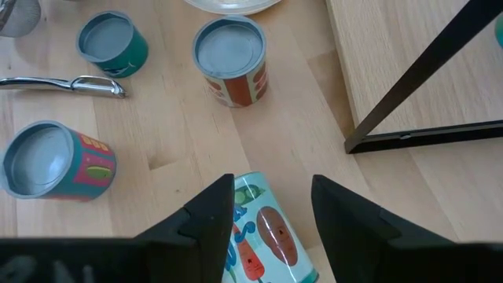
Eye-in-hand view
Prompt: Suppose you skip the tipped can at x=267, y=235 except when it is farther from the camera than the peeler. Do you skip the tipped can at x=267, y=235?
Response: Yes.

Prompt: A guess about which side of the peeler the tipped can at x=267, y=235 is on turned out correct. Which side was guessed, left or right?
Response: Right.

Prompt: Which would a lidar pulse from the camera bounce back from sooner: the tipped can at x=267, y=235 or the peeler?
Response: The tipped can.

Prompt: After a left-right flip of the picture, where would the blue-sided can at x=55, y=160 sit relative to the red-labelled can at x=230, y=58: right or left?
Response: Right.

